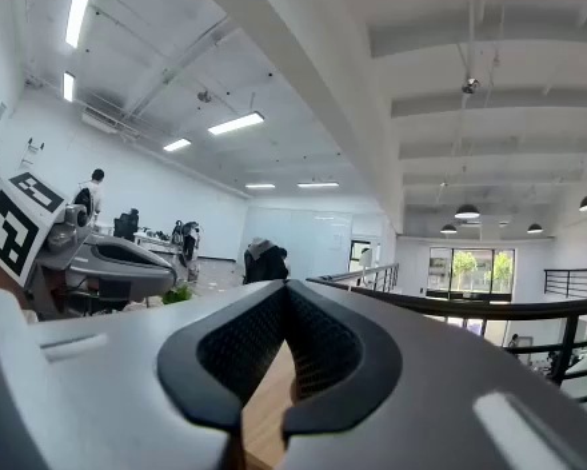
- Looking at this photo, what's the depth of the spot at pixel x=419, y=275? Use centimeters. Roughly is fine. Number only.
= 583
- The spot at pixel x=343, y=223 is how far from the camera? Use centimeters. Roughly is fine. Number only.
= 555
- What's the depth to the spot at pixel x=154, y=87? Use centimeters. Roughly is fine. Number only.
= 252
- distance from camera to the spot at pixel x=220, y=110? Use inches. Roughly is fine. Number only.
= 134
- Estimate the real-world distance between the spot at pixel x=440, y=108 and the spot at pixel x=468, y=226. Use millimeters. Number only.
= 4406
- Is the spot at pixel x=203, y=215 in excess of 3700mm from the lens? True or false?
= true
